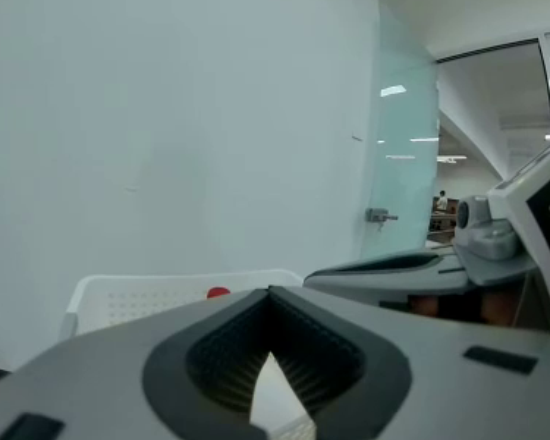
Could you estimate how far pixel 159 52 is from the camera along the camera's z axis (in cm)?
58.6

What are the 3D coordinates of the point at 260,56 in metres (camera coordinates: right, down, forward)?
(-0.060, -0.689, 0.773)

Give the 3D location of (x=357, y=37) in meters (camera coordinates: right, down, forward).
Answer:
(0.512, -1.075, 1.004)

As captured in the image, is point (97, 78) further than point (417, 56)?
No

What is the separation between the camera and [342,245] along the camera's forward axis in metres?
1.269

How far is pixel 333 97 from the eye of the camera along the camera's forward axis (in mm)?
1009

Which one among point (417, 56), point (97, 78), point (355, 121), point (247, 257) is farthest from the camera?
point (417, 56)

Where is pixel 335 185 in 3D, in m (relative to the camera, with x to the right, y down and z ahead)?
(0.320, -0.177, 1.139)

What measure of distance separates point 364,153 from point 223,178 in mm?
846

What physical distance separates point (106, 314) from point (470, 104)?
4.322 meters

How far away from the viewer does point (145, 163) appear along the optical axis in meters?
0.678

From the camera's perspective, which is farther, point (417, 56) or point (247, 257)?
point (417, 56)

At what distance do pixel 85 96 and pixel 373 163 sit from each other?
56.24 inches

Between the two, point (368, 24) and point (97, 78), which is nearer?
point (97, 78)

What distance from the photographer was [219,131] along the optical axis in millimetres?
778

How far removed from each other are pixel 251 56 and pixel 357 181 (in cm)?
86.7

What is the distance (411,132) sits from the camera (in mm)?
1349

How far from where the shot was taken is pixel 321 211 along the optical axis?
3.707 ft

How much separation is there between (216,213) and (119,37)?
29.73 inches

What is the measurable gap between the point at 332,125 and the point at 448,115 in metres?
2.343

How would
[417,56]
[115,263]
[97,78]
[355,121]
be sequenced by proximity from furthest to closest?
[417,56]
[355,121]
[115,263]
[97,78]

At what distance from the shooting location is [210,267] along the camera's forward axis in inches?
35.07

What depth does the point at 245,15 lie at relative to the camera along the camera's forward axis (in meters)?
0.687
